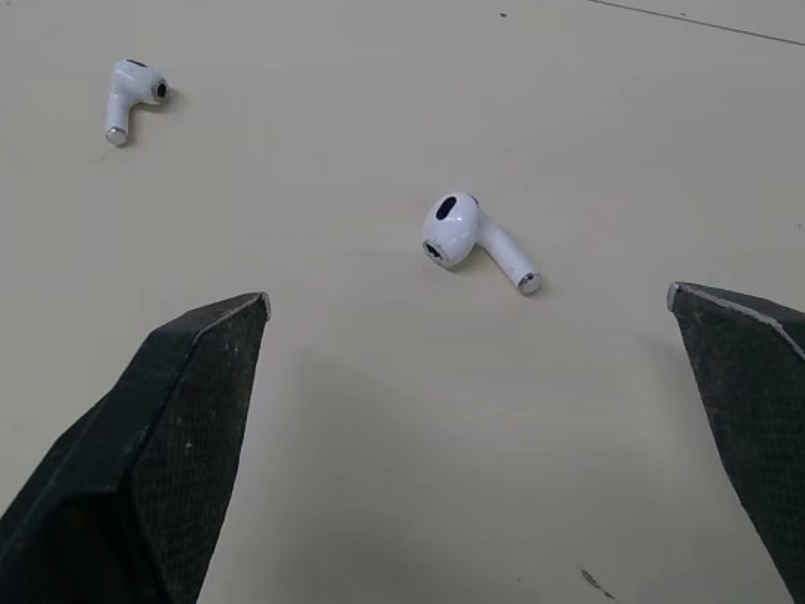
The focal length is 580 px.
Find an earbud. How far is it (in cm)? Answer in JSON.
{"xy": [136, 84], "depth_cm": 16.4}
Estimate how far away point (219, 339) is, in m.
0.080
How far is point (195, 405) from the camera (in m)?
0.070
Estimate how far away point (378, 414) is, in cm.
10.8
